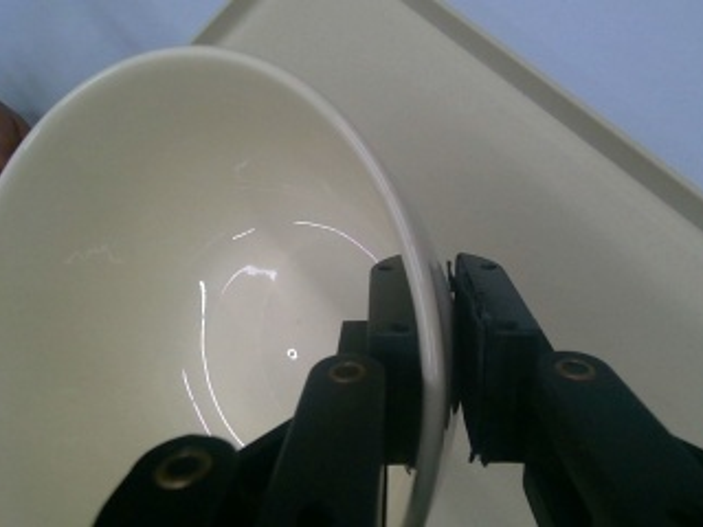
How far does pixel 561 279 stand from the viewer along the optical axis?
20.2cm

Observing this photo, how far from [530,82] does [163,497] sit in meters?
0.222

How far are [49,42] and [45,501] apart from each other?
0.322m

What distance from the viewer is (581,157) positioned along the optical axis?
8.18 inches

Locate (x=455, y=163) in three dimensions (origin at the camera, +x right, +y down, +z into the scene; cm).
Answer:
(5.1, -4.8, 22.8)

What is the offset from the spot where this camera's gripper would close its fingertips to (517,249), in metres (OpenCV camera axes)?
(0.057, -0.013, 0.100)

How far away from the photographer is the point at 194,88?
116 millimetres

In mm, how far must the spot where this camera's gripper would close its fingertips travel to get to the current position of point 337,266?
55

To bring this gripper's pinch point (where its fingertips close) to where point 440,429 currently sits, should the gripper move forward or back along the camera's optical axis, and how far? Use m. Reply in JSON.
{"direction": "back", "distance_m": 0.038}

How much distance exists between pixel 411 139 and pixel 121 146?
13.8cm

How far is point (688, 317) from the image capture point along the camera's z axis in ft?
0.598

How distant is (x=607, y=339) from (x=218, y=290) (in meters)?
0.157

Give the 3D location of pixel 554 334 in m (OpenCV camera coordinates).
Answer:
(0.088, 0.031, 0.199)

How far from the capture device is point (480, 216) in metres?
0.219

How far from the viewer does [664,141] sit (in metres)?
0.200

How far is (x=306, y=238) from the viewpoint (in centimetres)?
16.5

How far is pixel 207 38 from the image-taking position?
28.6 cm

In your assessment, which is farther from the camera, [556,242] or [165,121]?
[556,242]

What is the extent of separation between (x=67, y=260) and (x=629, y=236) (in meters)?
0.216

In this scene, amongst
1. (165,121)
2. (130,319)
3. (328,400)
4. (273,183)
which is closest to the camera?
(328,400)

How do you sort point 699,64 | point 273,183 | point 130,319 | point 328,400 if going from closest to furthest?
point 328,400, point 273,183, point 130,319, point 699,64

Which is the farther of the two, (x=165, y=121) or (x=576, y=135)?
(x=576, y=135)

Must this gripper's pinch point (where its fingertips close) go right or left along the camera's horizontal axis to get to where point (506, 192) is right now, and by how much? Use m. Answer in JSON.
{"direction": "right", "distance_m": 0.054}

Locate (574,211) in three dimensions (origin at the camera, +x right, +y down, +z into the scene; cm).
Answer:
(10.0, -2.3, 20.5)

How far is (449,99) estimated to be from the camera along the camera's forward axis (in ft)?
0.772

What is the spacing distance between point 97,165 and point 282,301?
0.069 meters

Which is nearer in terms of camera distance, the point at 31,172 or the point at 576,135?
the point at 31,172
